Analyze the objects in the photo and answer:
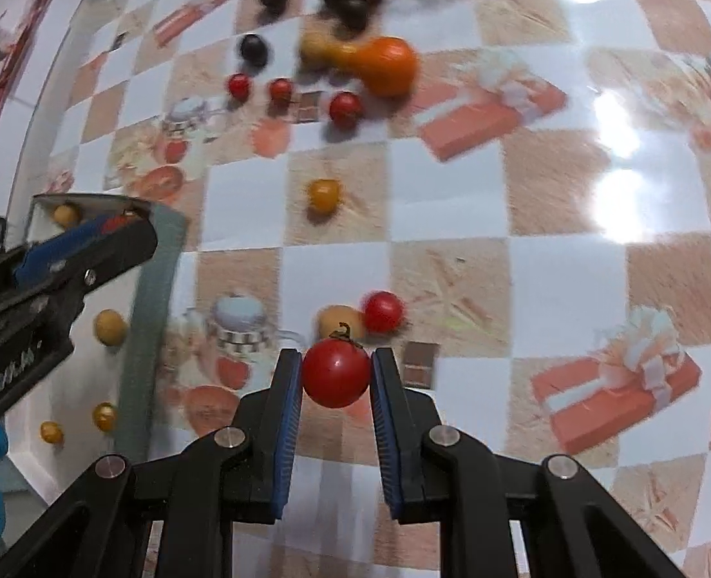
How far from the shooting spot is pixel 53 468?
0.284 meters

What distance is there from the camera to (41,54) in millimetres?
1241

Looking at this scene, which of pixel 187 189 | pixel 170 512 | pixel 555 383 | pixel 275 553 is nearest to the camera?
pixel 170 512

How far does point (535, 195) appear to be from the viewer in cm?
19.6

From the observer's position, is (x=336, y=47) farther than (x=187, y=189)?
No

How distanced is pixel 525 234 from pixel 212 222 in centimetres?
20.0

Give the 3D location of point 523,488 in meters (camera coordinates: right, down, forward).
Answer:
(0.033, 0.039, 0.065)

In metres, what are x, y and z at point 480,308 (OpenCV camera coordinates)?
(0.065, 0.011, 0.200)

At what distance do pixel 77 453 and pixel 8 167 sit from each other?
1773 mm

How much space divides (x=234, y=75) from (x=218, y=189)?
87 millimetres

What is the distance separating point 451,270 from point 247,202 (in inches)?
5.47

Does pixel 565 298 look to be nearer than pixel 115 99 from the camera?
Yes

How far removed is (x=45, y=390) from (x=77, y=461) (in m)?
0.084

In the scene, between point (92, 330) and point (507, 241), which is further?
point (92, 330)

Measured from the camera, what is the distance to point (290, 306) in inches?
9.17

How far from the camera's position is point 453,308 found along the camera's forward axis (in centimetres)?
20.4

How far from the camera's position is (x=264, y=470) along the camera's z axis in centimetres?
7.0

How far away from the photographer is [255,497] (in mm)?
63

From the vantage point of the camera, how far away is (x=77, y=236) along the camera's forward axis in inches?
5.58

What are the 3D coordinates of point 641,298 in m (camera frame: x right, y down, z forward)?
(0.154, 0.008, 0.172)

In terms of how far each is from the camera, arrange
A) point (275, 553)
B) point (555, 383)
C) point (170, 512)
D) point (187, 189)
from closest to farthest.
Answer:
point (170, 512) → point (555, 383) → point (275, 553) → point (187, 189)

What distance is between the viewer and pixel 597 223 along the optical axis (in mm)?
184

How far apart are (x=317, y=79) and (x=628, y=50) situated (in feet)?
0.723
